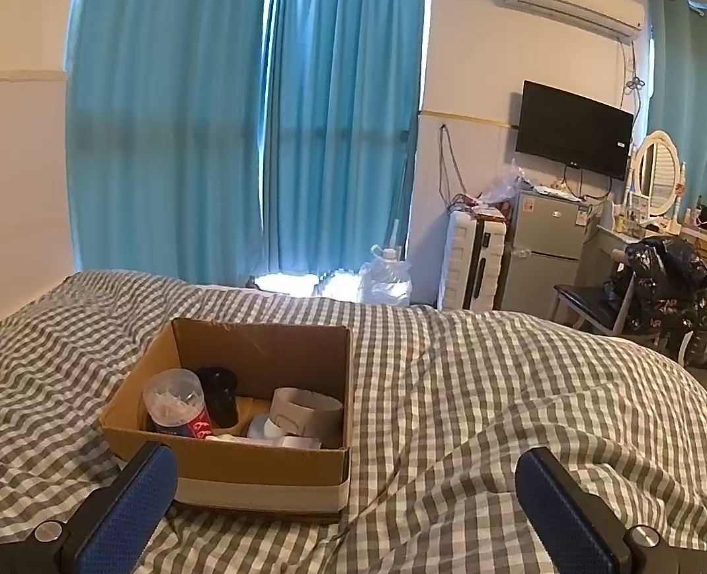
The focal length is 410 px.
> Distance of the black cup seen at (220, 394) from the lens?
0.43 m
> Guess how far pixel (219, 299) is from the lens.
0.73 m
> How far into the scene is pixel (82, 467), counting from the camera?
0.31 m
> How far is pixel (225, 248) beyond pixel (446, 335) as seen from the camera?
1.51 m
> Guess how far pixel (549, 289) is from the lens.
2.04 m
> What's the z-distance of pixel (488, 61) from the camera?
2.07 m
